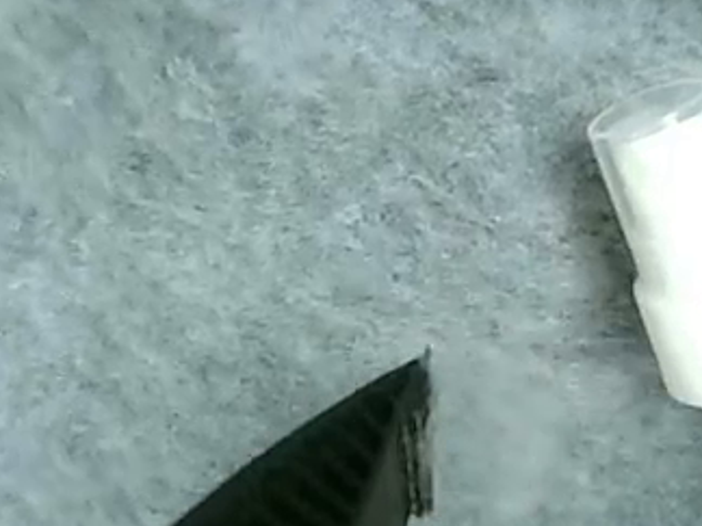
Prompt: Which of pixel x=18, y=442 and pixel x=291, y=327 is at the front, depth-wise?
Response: The nearer one is pixel x=291, y=327.

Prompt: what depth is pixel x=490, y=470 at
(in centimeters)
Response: Depth: 17.0 centimetres.

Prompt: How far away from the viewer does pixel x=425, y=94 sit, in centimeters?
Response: Its depth is about 14.2 centimetres.

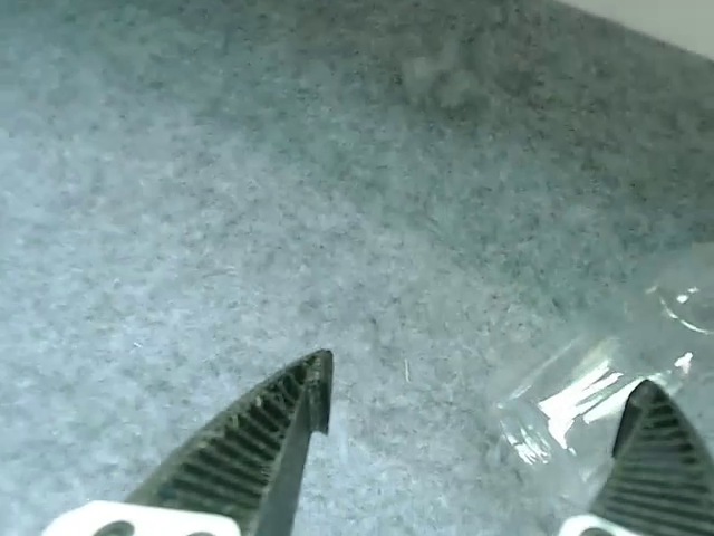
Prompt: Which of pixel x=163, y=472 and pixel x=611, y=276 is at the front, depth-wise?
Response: The nearer one is pixel x=163, y=472.

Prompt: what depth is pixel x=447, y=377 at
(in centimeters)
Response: Depth: 18.0 centimetres.

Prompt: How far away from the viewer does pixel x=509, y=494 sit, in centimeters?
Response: Its depth is about 16.3 centimetres.

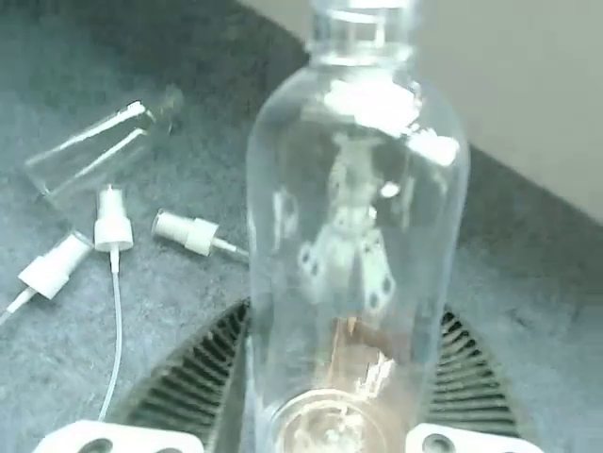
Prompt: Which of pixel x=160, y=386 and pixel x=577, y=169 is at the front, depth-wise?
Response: The nearer one is pixel x=160, y=386.

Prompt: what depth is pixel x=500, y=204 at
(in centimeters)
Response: Depth: 39.9 centimetres.

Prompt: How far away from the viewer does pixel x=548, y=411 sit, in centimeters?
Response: Its depth is about 36.2 centimetres.

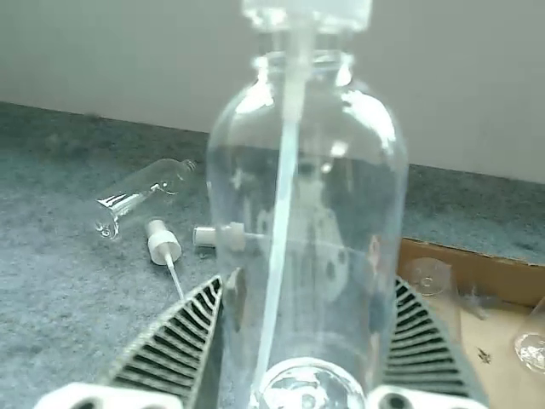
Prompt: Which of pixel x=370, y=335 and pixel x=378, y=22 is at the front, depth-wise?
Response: The nearer one is pixel x=370, y=335.

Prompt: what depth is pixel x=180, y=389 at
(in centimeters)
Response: Depth: 10.8 centimetres.

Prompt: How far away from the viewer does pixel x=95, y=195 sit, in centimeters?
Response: Its depth is about 37.9 centimetres.

